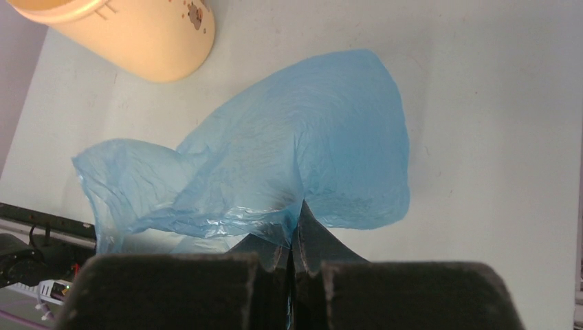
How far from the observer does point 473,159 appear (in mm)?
455

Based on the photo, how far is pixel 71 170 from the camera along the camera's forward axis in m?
0.628

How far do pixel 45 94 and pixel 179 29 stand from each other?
44.1 centimetres

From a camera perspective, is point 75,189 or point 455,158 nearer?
point 455,158

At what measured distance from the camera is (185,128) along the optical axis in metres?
0.581

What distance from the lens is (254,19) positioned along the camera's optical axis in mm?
589

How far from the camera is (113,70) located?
0.649 metres

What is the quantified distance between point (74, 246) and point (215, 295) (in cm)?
71.8

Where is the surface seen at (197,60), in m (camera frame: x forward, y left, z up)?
(0.574, 0.187, 0.203)

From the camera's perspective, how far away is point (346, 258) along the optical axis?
0.076 metres

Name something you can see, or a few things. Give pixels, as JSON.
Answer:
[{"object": "bag", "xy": [288, 158]}]

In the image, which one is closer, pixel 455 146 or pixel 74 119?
pixel 455 146

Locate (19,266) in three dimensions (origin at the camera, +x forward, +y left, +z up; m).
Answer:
(0.473, 0.442, -0.163)

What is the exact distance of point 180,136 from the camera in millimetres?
580

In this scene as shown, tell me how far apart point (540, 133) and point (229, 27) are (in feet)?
1.881

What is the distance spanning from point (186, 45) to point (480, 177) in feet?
1.754

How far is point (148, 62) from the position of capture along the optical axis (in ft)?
1.673

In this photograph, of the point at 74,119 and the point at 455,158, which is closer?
the point at 455,158
